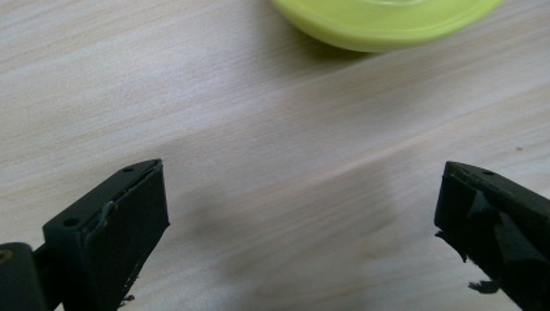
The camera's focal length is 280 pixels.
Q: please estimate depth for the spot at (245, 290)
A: I'd estimate 0.113 m.
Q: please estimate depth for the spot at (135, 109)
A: I'd estimate 0.119 m.
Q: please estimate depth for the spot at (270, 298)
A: I'd estimate 0.113 m.
